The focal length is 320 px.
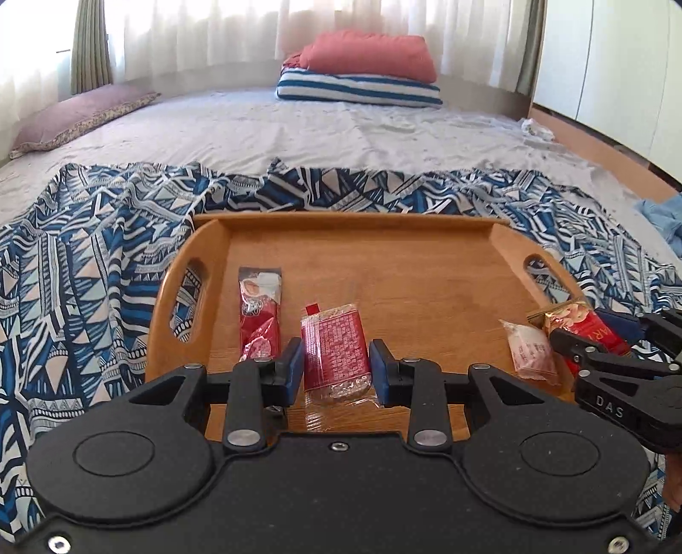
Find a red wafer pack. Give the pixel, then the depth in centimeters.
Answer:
(335, 356), 14.8 centimeters

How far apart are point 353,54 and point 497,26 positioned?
88.6cm

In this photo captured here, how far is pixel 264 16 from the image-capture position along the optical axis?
1096 millimetres

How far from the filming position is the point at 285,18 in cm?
111.5

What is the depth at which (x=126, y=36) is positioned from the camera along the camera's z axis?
3.236ft

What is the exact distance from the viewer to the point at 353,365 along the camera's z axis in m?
0.143

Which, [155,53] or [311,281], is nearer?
[311,281]

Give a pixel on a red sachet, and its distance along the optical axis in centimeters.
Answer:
[258,315], 21.9 centimeters

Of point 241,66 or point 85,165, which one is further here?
point 241,66

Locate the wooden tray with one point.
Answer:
(426,264)

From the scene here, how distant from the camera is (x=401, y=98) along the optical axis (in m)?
1.065

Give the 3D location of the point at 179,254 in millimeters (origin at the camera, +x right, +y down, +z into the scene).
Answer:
(-128, -11, 232)

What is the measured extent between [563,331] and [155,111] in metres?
1.311

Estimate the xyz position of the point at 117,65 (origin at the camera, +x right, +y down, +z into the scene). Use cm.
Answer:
(-112.7, -103.5, 106.7)

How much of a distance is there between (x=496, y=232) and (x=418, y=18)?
4.663ft

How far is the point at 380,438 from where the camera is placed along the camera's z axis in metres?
0.061

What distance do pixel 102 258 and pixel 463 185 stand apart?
523 millimetres

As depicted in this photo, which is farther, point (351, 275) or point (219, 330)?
point (351, 275)

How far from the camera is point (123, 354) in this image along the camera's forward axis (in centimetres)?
17.3

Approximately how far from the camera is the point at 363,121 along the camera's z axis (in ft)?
2.605
